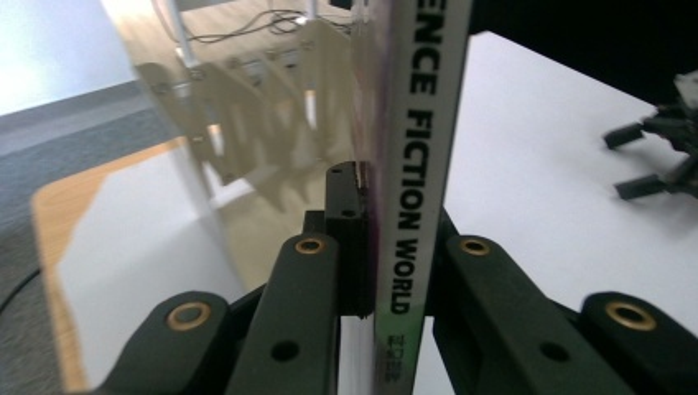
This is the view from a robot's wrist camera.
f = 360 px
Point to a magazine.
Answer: x=415, y=165
